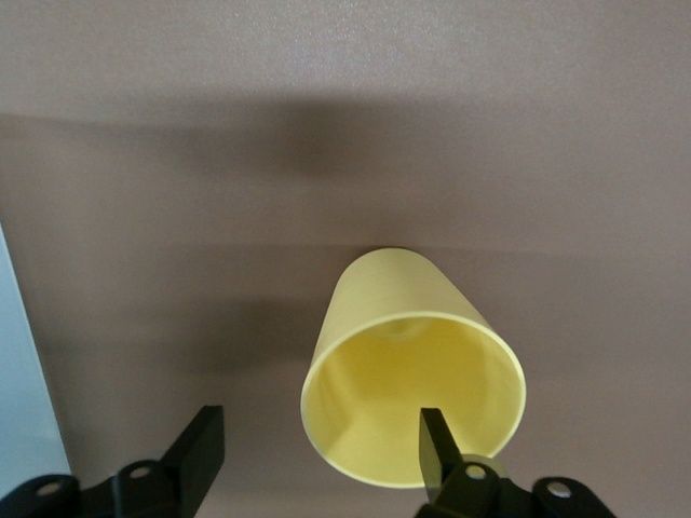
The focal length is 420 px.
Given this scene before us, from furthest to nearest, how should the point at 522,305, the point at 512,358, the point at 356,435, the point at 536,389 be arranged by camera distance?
the point at 536,389, the point at 522,305, the point at 356,435, the point at 512,358

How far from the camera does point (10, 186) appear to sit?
0.621 ft

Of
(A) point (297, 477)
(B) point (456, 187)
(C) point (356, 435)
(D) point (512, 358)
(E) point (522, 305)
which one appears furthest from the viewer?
(A) point (297, 477)

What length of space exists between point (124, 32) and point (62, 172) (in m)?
0.07

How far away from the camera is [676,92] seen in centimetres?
17.8

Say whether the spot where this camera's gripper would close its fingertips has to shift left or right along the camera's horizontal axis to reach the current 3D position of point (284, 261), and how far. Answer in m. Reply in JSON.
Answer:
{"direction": "left", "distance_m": 0.021}

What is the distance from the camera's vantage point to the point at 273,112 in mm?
179

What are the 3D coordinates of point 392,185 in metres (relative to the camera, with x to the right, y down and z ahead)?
(0.020, -0.036, 0.192)

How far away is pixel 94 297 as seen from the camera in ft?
0.70

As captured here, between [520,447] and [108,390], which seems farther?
[520,447]

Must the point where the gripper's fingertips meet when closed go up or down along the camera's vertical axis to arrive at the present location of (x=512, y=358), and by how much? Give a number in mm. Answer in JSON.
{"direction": "up", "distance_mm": 31}

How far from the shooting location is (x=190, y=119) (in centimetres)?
17.9

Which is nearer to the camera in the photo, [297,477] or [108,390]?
[108,390]

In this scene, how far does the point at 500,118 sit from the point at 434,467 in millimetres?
143

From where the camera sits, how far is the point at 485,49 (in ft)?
0.56

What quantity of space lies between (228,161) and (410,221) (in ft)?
0.29

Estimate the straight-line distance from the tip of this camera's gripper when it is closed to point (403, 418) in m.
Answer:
0.04

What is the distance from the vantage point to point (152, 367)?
9.11 inches

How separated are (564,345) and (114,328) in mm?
244

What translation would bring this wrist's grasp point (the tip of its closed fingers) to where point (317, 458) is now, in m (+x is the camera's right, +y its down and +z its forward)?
(-0.009, 0.060, 0.097)

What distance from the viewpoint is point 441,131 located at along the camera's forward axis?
7.22 inches

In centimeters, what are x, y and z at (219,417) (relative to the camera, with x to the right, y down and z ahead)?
(-4.7, 5.6, 15.1)

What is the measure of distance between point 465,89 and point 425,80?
18mm

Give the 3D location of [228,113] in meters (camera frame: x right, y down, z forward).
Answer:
(-0.052, -0.064, 0.179)

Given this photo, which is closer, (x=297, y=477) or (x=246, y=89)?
(x=246, y=89)

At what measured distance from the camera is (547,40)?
17.0 cm

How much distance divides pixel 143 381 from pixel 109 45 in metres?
0.17
